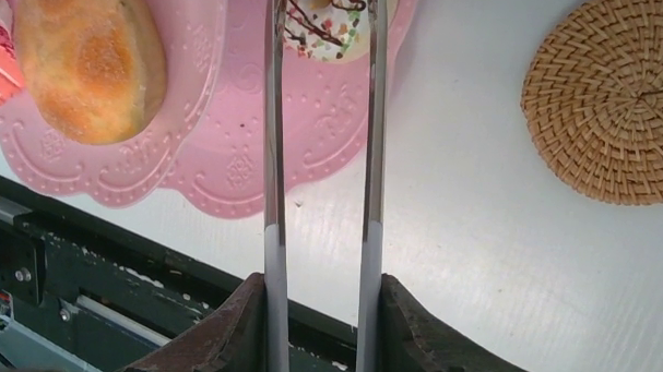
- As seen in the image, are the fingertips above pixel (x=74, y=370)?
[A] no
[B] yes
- B
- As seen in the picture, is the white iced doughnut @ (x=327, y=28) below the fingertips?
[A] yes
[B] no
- B
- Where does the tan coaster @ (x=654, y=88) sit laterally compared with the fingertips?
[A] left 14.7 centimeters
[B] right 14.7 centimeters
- B
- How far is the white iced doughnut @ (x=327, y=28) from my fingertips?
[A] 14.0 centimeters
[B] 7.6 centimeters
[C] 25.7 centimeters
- A
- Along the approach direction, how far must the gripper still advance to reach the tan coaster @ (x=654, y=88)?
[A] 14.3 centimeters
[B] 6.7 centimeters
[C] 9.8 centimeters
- C
